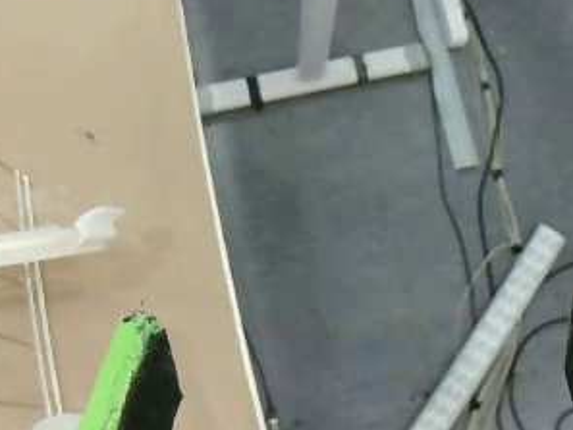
### How far would I have to move to get from the point at x=406, y=180 to the point at x=0, y=382 in a straight line? Report lengths in mm. Roughly is fine. Return JSON.
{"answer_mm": 1078}

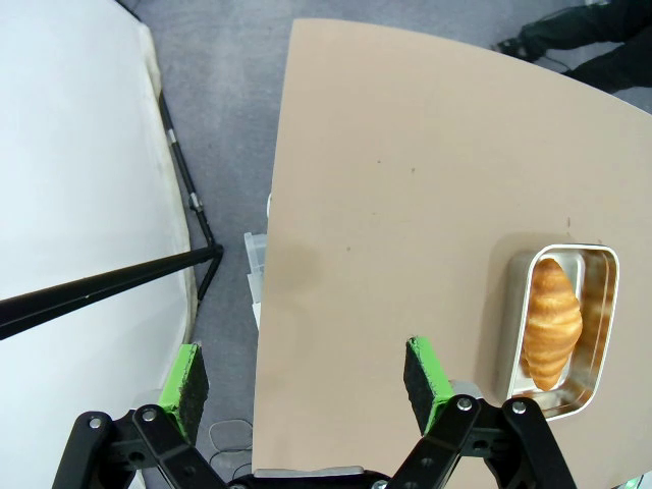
### How far would I have to move to get from the point at x=236, y=403 to the point at x=250, y=388 in a straight line? Report lengths in mm. Roughly is fine. Return JSON.
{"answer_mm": 87}

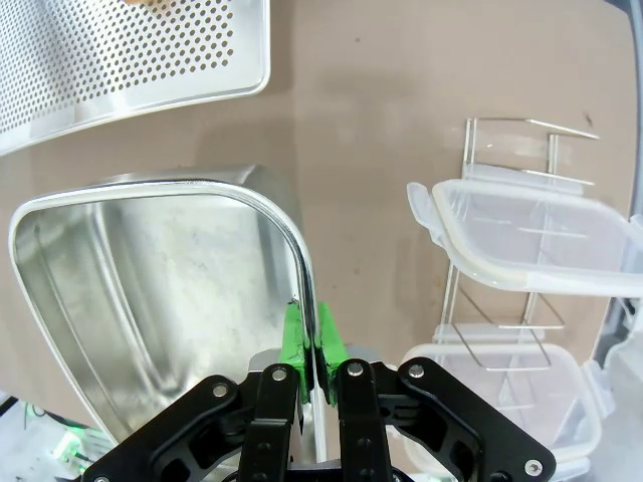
### How far would I have to move to get from the point at x=479, y=40 to the point at x=464, y=410 in a straight line? Report lengths in mm. Roughly is fine. Return JSON.
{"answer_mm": 308}

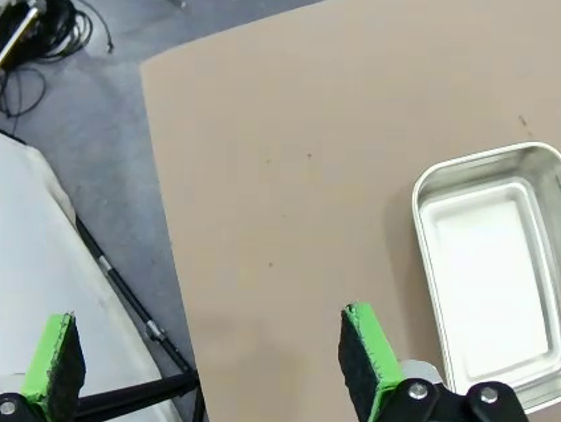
### How far would I have to move to get from the point at x=108, y=320 to the point at x=475, y=214 in a straight line? Report lengths in mm. Roughly is fine. Return JSON.
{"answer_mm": 1084}

